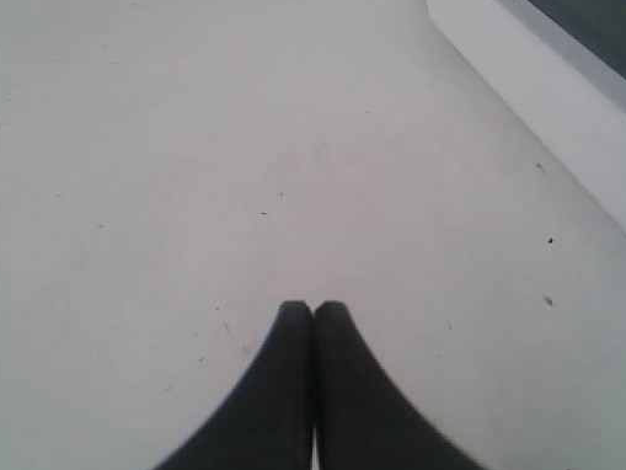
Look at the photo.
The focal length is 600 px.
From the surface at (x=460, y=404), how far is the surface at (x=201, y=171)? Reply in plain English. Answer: The direct distance between the surface at (x=460, y=404) and the surface at (x=201, y=171) works out to 21.9 cm.
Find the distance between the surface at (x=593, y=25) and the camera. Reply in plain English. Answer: The distance from the camera to the surface at (x=593, y=25) comes out to 26.5 cm.
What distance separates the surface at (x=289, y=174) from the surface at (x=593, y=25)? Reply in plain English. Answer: Between the surface at (x=289, y=174) and the surface at (x=593, y=25), the distance is 17.9 cm.
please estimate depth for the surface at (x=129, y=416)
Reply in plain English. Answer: Along the camera's viewing axis, the surface at (x=129, y=416) is 27.3 cm out.
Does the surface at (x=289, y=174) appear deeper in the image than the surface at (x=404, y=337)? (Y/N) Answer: Y
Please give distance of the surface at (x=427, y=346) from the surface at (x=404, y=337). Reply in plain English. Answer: A string stretched from the surface at (x=427, y=346) to the surface at (x=404, y=337) would measure 1.1 cm.
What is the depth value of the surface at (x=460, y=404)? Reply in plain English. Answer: From the lens, the surface at (x=460, y=404) is about 24.4 cm away.
